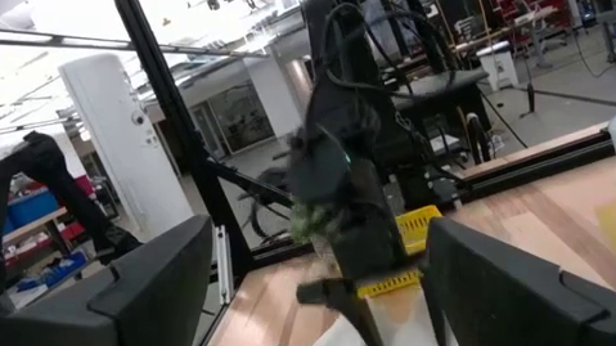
Which has the larger distance to the camera, the spot at pixel [89, 30] or the spot at pixel [526, 191]? Tell me briefly. Answer: The spot at pixel [89, 30] is more distant.
Ranking the spot at pixel [226, 200] and the spot at pixel [158, 214] by distance from the camera, which comes out farther? Tell me briefly. Answer: The spot at pixel [158, 214] is further away.
closer one? the spot at pixel [497, 197] / the spot at pixel [127, 152]
Tell me briefly. Answer: The spot at pixel [497, 197] is nearer.
Length of the straight line joining the spot at pixel [526, 191] and the spot at pixel [497, 197] in centimetres? Tell me briefly. Answer: Straight line: 4.5 cm.
What's the range from the camera to the spot at pixel [481, 302] in centimetres? Tell me briefly. Answer: It's roughly 8.5 cm from the lens.
